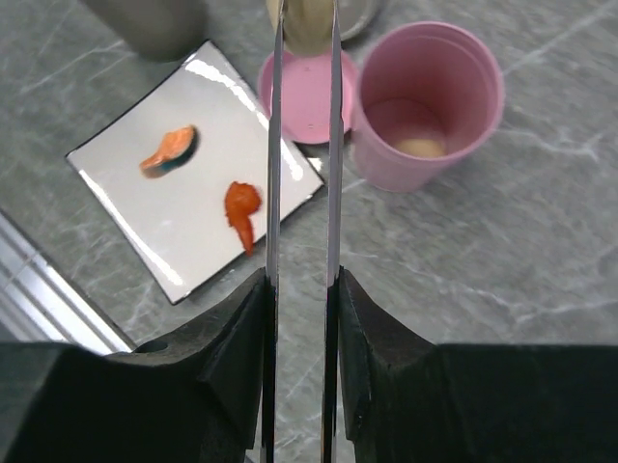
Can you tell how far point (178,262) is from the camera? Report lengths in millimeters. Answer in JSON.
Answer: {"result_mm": 421}
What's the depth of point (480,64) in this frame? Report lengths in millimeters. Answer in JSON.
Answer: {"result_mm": 280}
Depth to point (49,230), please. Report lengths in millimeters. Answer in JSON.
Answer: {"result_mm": 452}
